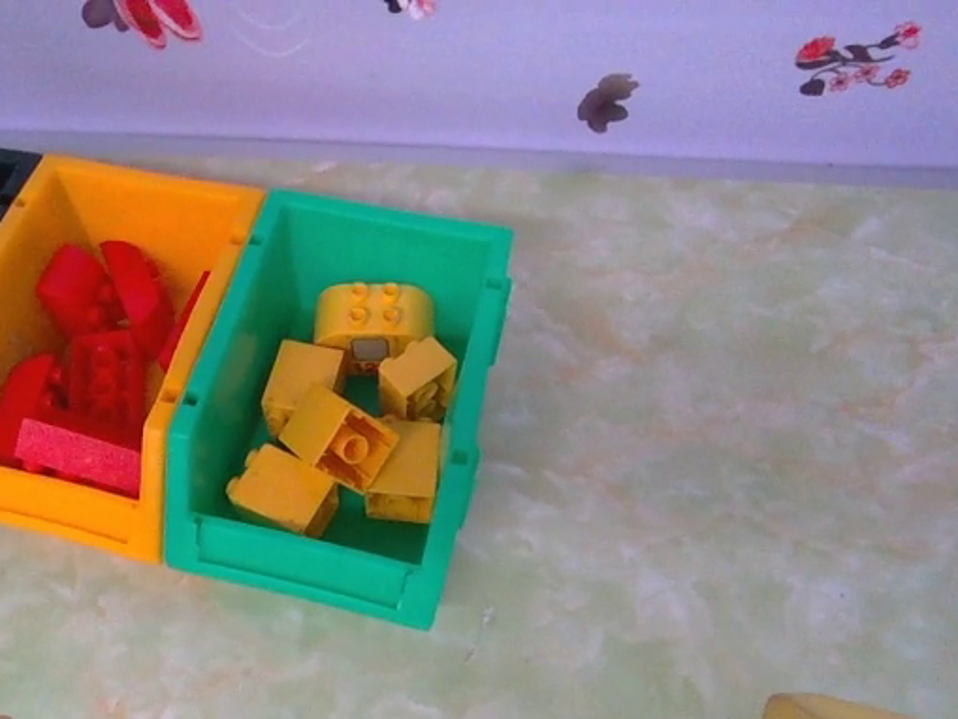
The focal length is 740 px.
<question>Imagine wiping the image blank with a sideways stroke beginning at the left border. Does the orange bin at (191, 224) vanish ahead of the centre point? Return JSON.</question>
<answer>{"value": "yes"}</answer>
<question>If you kept only the pixel columns with index above width / 2, would the orange bin at (191, 224) still be visible? Return JSON.</question>
<answer>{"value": "no"}</answer>
